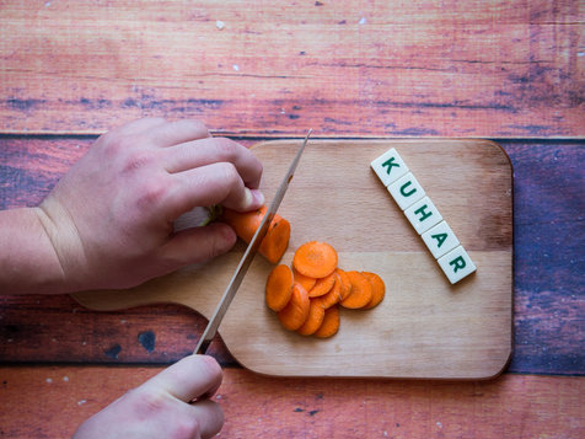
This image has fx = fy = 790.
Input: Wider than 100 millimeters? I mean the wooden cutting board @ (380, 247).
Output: yes
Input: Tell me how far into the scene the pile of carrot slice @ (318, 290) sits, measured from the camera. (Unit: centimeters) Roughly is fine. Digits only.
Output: 49
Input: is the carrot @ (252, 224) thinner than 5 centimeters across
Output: yes
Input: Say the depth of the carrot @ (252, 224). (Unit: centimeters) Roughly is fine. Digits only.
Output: 48
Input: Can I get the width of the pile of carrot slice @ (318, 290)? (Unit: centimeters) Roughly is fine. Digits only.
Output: 6
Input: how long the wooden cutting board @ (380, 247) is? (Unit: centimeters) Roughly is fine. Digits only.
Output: 27
